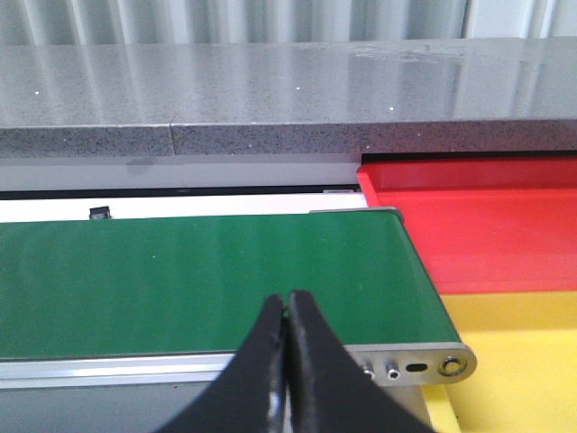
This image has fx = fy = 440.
How far off is the surface at column 361, row 277 from the surface at column 212, row 288? (in centimeters) The distance is about 10.0 centimetres.
Does the surface at column 509, row 250 lie farther from the camera than the surface at column 89, row 225? Reply YES or NO. YES
I'm trying to tell which is farther from the camera, the surface at column 244, row 264 or the surface at column 375, row 145. It's the surface at column 375, row 145.
Between the surface at column 361, row 277 and the surface at column 80, row 142, how much farther out is the latter? (in centimeters) Estimated 21.7 centimetres.
How much distance separates the camera from the surface at column 212, row 288? (in centimeters) It's about 29.2 centimetres away.
Next, the distance between the surface at column 244, row 264 and the surface at column 89, row 225. (in centimeters) About 14.1 centimetres.
Estimate how far the surface at column 80, row 142 lies from the surface at column 509, row 250 in the physical scene. (in centimeters) Best guess: 47.5 centimetres.
